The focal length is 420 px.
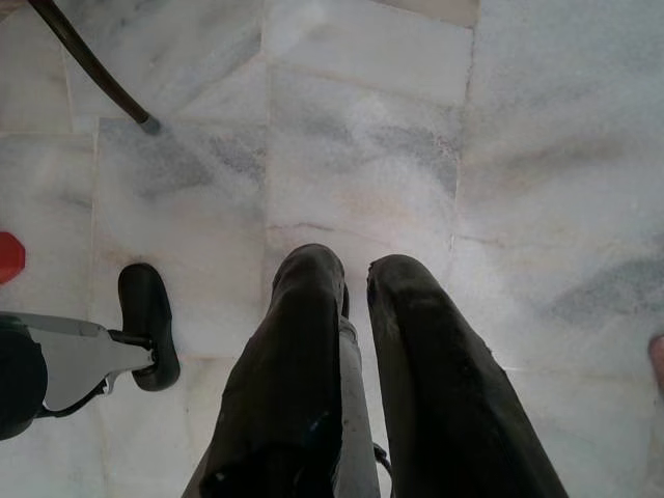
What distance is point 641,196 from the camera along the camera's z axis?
61.0 centimetres

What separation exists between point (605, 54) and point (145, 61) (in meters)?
0.679

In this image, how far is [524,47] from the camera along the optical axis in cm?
60.3

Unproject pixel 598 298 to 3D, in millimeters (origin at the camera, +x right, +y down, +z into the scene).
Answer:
(401, 77, 625)

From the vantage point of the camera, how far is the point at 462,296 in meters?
0.635

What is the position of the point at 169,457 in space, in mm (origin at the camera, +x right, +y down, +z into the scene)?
(-260, 338, 672)

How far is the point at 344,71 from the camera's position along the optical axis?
2.029 ft

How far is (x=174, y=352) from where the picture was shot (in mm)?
644

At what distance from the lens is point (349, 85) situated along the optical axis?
0.620 meters

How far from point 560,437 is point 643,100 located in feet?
1.696

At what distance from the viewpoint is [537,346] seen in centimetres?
63.4

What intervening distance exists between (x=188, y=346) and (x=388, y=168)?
415 millimetres

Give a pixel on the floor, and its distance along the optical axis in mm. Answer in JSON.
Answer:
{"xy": [363, 134], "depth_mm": 625}

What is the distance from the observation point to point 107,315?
2.185ft

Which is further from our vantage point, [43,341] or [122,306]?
[122,306]

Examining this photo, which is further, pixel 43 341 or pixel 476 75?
pixel 476 75

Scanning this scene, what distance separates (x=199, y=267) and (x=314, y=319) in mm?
616
